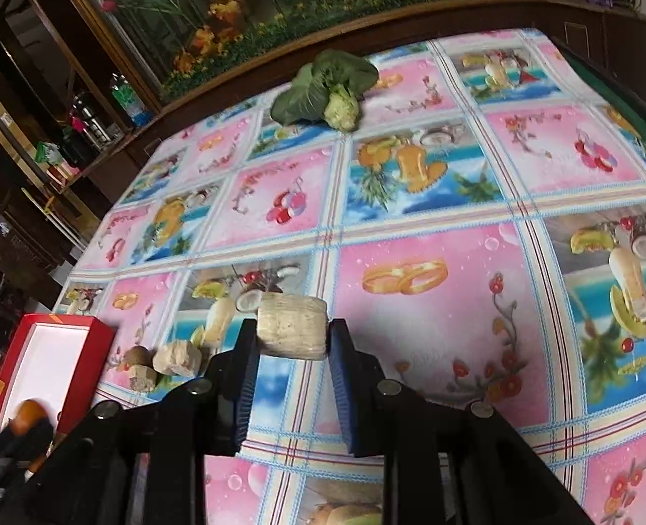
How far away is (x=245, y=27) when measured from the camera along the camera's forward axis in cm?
94.2

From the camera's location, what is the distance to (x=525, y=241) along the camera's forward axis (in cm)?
16.4

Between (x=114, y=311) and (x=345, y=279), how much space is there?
0.26 meters

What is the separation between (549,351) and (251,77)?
125.5 cm

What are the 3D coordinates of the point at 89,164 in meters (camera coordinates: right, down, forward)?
(-1.285, -0.541, 1.301)

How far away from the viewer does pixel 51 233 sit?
2.35 metres

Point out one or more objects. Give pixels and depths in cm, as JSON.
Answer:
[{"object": "pale cut chunk", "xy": [291, 326], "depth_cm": 11.2}, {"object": "box", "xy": [43, 363], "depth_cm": 26.2}, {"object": "patterned tablecloth", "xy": [421, 232], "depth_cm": 20.1}, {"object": "leafy green vegetable", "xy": [326, 88], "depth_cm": 30.1}]

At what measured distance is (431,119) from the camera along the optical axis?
280 millimetres

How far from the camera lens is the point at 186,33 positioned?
0.94 metres

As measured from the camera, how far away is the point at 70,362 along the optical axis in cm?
24.8

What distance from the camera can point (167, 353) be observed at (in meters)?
0.19

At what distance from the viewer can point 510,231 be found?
17.3 centimetres

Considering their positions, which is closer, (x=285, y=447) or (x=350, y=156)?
(x=285, y=447)

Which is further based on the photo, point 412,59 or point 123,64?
point 123,64

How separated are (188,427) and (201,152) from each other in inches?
19.04

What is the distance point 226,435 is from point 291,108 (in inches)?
14.17

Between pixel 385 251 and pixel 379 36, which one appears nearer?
pixel 385 251

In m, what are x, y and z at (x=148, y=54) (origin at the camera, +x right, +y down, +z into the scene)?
(-0.778, -0.961, 1.019)
